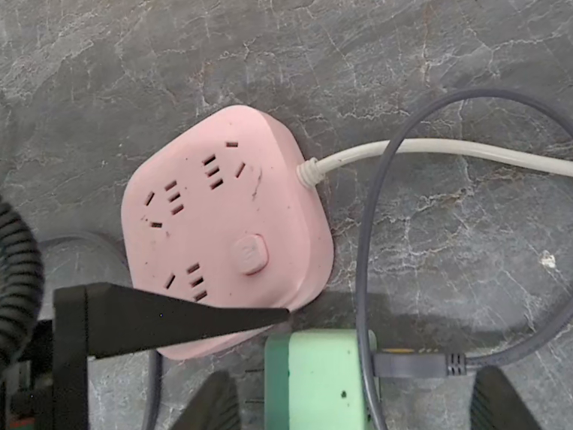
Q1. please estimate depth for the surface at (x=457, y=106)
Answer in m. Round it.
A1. 0.23 m

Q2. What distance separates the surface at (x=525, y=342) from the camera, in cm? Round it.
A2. 21 cm

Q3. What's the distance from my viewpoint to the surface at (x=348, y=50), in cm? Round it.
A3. 26 cm

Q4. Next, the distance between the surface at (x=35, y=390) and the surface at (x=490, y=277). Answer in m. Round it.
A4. 0.17 m

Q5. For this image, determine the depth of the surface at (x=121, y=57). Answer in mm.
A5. 338 mm

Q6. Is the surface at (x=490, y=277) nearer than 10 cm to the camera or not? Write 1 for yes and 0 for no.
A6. 0

